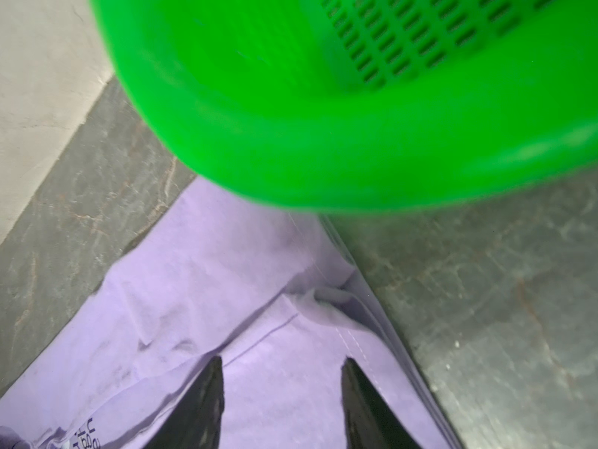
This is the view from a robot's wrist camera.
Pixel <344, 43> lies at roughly 12.4 centimeters from the camera.
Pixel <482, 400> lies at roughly 10.9 centimeters from the camera.
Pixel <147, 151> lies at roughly 19.9 centimeters from the camera.
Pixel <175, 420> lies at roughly 6.1 centimeters from the camera.
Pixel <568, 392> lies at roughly 9.9 centimeters from the camera.
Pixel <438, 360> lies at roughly 11.5 centimeters from the camera.
